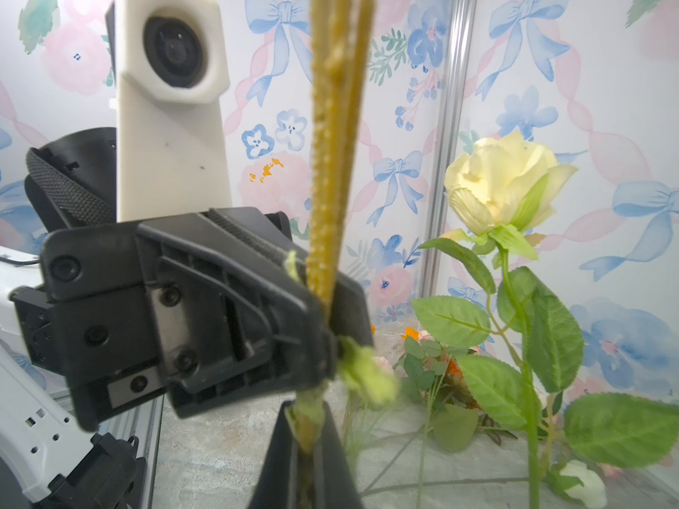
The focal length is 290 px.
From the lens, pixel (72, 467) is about 11.0 inches away.
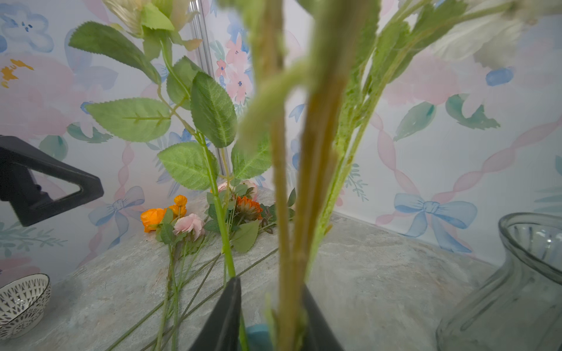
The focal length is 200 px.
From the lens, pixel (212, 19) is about 24.4 inches away.
